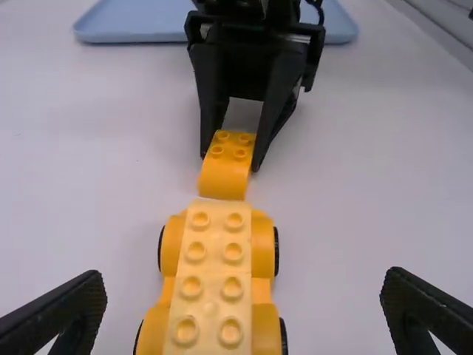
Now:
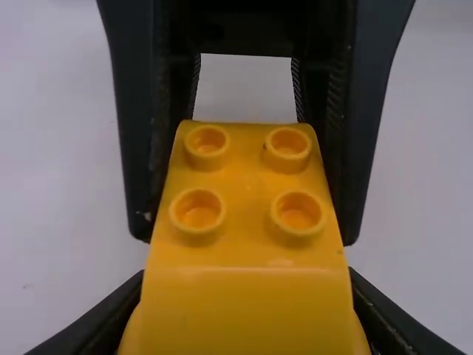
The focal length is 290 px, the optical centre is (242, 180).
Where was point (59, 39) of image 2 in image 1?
[83, 91]
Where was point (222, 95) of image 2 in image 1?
hidden
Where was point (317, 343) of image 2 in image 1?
on the gripper
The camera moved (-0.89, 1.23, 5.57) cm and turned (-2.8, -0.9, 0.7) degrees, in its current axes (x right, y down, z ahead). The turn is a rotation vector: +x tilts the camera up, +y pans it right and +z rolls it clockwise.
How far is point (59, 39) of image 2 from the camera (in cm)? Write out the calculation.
In image 1: (83, 91)
Lens distortion: small
Without the rotation = (83, 91) rotated by (2.8, 0.9, -0.7) degrees = (85, 78)
Disparity in y = 78 − 39 = 39 px
Pixels from centre = 78 − 180 = -102 px
Depth = (focal length × move down − pixels from centre × move ahead) / disparity = (290 × 1.23 − (-102) × 5.57) / 39 = (356.7 − (-568.14)) / 39 = 924.84 / 39 = 23.7 cm
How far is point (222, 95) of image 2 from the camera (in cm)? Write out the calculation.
In image 1: hidden, so can't triangulate
Depth ≈ 18.3 cm
